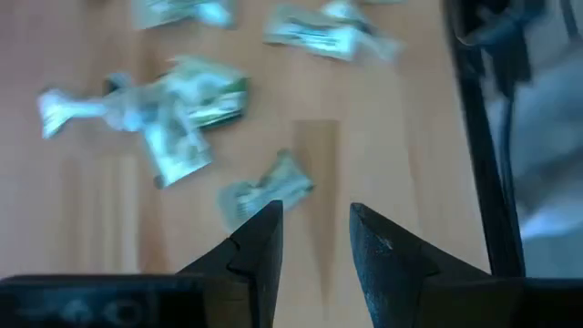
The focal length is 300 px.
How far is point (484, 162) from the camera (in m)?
0.221
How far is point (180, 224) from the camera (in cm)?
17.0
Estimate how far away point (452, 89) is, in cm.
22.8
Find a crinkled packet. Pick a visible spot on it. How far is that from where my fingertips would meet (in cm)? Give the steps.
Where the fingertips would meet: at (321, 218), depth ≈ 11.0 cm
Crinkled packet: at (284, 183), depth ≈ 18.6 cm
Ahead = object depth - fingertip depth = 18.6 - 11.0 = 7.6 cm
Right of the fingertips ≈ -1.6 cm
Down from the fingertips ≈ -0.9 cm
Distance = √(ahead² + right² + down²) = √(7.6² + (-1.6)² + (-0.9)²) = 7.8 cm
